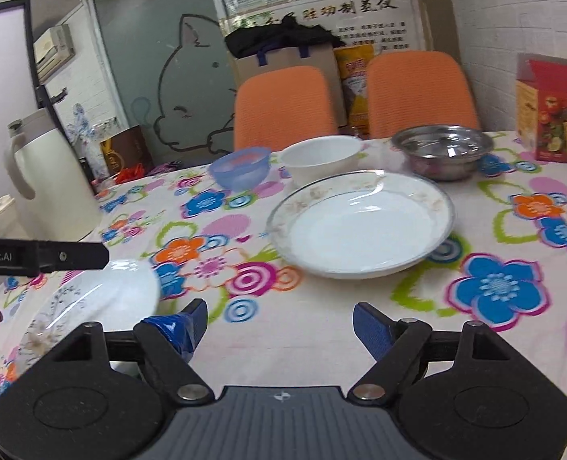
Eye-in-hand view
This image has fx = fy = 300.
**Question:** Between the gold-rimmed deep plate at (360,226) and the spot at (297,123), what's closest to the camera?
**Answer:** The gold-rimmed deep plate at (360,226)

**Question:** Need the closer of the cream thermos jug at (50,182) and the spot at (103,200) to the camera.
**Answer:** The cream thermos jug at (50,182)

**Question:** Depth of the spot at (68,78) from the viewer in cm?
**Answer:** Approximately 151.5 centimetres

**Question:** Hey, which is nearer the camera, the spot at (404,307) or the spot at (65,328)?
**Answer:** The spot at (404,307)

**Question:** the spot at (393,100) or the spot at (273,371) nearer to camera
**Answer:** The spot at (273,371)

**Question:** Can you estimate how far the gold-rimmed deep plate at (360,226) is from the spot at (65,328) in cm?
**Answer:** Approximately 32.3 centimetres

